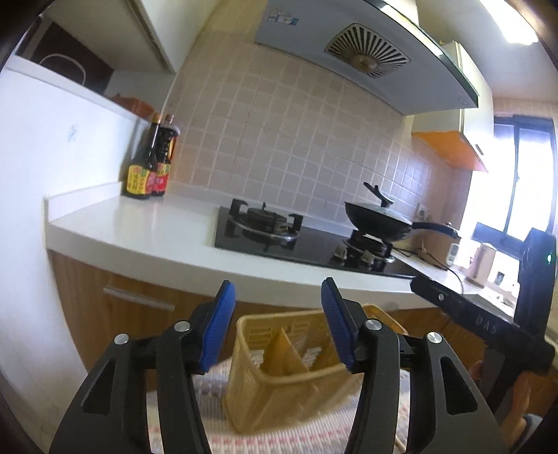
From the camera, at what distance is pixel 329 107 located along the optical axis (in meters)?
0.850

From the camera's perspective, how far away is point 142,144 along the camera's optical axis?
0.536 m

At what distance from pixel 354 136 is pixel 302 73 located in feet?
1.268

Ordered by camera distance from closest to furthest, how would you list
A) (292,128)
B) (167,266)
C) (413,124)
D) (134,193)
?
(167,266)
(134,193)
(292,128)
(413,124)

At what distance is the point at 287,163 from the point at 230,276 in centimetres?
67.9

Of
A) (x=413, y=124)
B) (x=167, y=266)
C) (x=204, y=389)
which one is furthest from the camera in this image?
(x=413, y=124)

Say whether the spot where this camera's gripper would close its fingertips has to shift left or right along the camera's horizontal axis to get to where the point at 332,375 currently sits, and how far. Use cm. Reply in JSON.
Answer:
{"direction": "right", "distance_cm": 4.4}

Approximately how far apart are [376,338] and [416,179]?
1336 mm

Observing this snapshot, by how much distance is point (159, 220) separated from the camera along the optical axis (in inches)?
17.12

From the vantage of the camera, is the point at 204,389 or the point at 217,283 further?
the point at 217,283

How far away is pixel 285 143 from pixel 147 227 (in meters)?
0.670

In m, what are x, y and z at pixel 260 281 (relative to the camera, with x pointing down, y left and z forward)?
(0.077, 0.030, 0.335)

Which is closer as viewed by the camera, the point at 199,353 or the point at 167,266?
the point at 199,353

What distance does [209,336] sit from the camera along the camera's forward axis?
0.076 metres

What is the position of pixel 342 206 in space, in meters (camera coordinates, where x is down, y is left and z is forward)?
(-0.125, -0.307, 1.008)

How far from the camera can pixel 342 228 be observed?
1.017 metres

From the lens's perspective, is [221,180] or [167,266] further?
[221,180]

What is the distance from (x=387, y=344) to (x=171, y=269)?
1.008ft

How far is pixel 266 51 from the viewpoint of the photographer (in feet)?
2.305

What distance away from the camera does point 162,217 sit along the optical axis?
0.465 metres

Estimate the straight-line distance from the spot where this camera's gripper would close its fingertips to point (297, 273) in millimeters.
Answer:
269

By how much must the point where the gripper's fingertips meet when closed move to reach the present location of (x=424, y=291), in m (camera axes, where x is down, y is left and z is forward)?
(0.019, -0.134, 0.030)

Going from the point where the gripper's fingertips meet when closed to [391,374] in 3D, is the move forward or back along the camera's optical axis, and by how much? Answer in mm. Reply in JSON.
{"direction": "back", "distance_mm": 81}

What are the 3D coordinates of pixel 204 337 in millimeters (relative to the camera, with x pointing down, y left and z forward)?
(40, 29, 73)

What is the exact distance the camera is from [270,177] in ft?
2.901

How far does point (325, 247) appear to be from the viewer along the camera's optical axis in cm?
63.6

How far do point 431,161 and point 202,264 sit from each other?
142.7 centimetres
